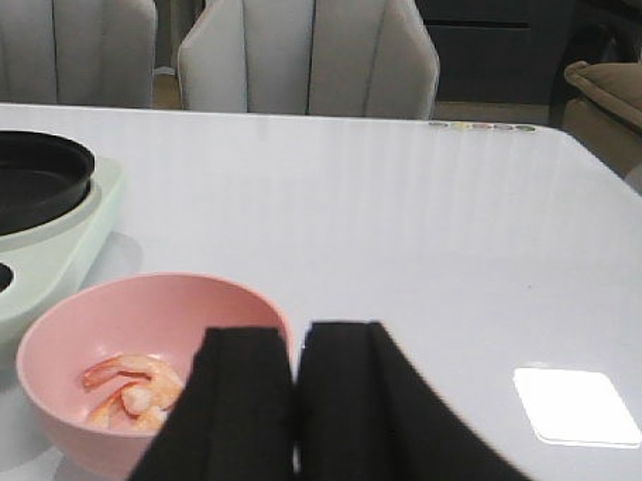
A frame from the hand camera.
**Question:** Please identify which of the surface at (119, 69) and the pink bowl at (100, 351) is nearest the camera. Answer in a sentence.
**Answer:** When the surface at (119, 69) and the pink bowl at (100, 351) are compared by distance to the camera, the closer is the pink bowl at (100, 351).

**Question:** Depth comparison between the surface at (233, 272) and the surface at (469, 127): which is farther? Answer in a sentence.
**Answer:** Looking at the surface at (233, 272) and the surface at (469, 127), the one further back is the surface at (469, 127).

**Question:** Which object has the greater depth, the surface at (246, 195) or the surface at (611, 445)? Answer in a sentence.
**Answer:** In this photo, of the surface at (246, 195) and the surface at (611, 445), the more distant one is the surface at (246, 195).

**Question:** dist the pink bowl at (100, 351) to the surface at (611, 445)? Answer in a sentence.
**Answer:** The distance separating the pink bowl at (100, 351) and the surface at (611, 445) is roughly 28.2 cm.

